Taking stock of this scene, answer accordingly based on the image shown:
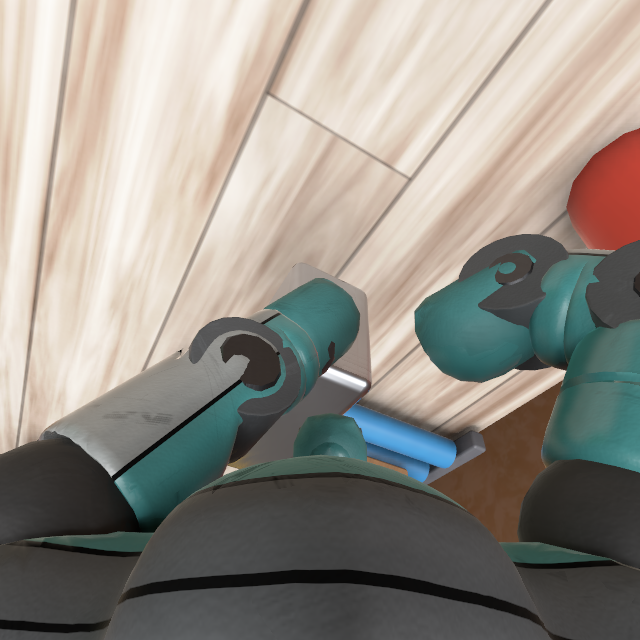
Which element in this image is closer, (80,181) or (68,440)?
(68,440)

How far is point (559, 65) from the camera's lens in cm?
31.0

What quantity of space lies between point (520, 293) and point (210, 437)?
6.1 centimetres

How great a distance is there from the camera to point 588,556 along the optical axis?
0.05 m

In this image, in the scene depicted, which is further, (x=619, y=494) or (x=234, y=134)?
(x=234, y=134)

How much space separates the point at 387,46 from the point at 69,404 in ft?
2.07

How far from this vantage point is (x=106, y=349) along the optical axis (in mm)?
551

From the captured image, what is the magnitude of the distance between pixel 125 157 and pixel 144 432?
0.38m

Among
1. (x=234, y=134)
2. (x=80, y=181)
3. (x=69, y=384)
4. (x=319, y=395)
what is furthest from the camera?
(x=69, y=384)

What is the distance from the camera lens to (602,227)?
328 mm

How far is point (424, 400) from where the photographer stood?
0.60 metres

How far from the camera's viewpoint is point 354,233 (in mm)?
415

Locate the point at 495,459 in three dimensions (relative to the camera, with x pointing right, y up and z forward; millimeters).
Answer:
(320, -254, 778)

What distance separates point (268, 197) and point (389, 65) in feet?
0.48

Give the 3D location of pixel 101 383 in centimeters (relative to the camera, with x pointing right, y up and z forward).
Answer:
(-30.9, -9.0, 60.3)

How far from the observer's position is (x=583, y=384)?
2.51 inches

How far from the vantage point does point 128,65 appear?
32.2 centimetres

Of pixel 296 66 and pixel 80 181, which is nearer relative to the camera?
pixel 296 66

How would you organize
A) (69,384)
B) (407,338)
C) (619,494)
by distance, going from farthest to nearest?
(69,384)
(407,338)
(619,494)

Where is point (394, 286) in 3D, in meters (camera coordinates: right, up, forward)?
(0.080, 0.036, 0.459)

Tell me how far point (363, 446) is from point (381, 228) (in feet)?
1.03

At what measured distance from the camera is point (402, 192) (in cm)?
38.3

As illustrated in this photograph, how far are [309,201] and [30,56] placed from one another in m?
0.24
